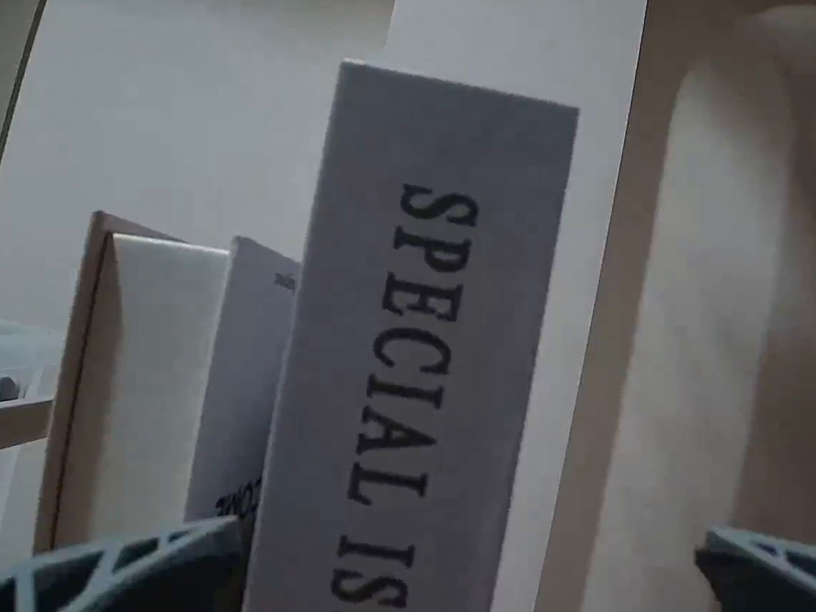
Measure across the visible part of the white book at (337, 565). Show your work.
True size ≈ 4.0 cm
Edges: (253, 550), (491, 593)
Apparent size = √((491 - 253)² + (593 - 550)²) = 242 px
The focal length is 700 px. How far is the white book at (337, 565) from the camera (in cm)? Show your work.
Depth = focal length × true size / apparent size = 700 × 4.0 / 242 = 11.6 cm
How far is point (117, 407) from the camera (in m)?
0.130
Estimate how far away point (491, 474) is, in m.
0.115
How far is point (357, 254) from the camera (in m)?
0.113
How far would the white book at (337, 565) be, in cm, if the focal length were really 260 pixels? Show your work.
Depth = focal length × true size / apparent size = 260 × 4.0 / 242 = 4.3 cm
